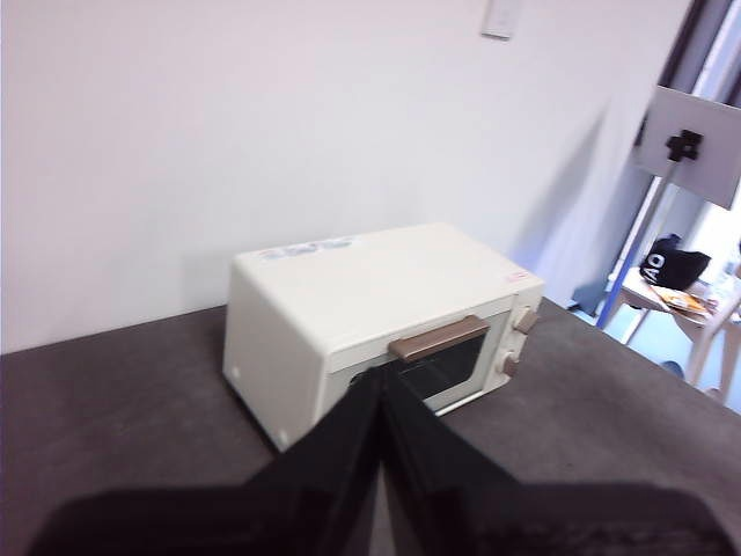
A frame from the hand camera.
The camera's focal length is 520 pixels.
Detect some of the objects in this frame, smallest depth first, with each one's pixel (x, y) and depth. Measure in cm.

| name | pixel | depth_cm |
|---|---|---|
| white toaster oven | [303, 321] | 52.5 |
| white board on stand | [714, 176] | 116.2 |
| wooden chair | [636, 292] | 197.7 |
| black bag | [666, 265] | 198.5 |

